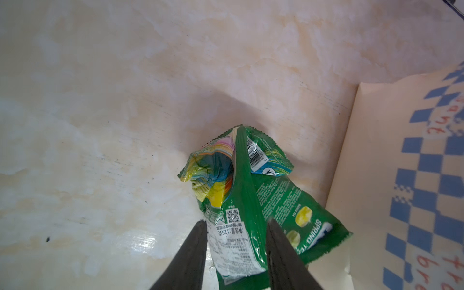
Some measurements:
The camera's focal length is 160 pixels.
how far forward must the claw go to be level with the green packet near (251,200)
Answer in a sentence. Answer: Depth-wise, along the approach, the green packet near (251,200) lies in front of the fingers by 0.9 inches.
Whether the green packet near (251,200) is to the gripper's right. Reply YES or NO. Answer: YES
